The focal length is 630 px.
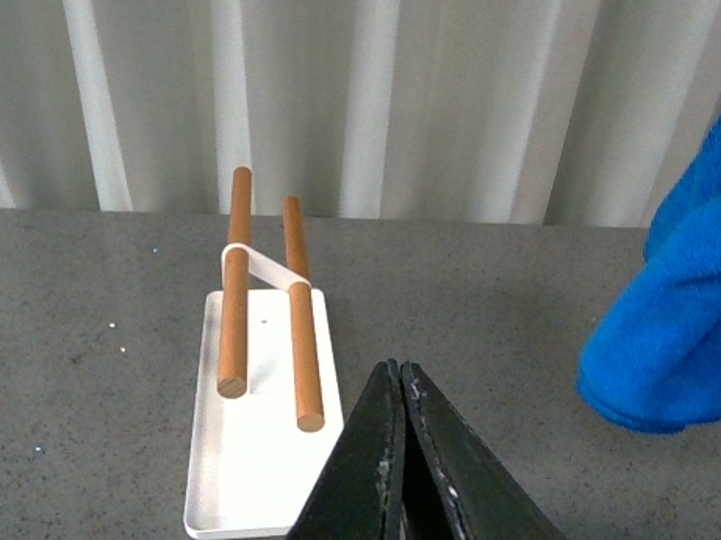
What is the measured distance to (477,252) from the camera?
68.7 centimetres

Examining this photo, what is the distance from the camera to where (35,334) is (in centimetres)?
51.8

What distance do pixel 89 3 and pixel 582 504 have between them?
0.58 meters

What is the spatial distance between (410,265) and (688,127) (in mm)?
333

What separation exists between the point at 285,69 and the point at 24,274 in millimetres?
330

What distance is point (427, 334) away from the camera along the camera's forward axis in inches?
21.94

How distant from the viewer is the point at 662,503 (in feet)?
1.40

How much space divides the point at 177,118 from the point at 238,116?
0.08 metres

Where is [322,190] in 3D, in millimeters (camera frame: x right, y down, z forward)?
(-45, -95, 743)

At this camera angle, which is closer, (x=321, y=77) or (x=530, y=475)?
(x=530, y=475)

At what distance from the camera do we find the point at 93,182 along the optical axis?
719 millimetres

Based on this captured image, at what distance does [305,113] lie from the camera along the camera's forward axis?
67.7 cm

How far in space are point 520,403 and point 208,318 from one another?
268 millimetres

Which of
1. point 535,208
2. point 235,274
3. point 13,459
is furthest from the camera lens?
point 535,208

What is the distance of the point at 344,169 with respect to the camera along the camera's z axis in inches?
28.18

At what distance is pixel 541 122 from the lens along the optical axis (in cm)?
66.3

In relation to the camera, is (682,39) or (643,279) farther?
(682,39)

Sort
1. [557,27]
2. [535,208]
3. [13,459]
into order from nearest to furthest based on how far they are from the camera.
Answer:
[13,459]
[557,27]
[535,208]

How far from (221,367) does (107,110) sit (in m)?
0.43

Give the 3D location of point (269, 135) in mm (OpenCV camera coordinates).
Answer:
(-98, -145, 666)

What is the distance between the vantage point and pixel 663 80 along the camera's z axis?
2.128ft

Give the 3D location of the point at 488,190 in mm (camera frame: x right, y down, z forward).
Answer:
(149, -93, 734)
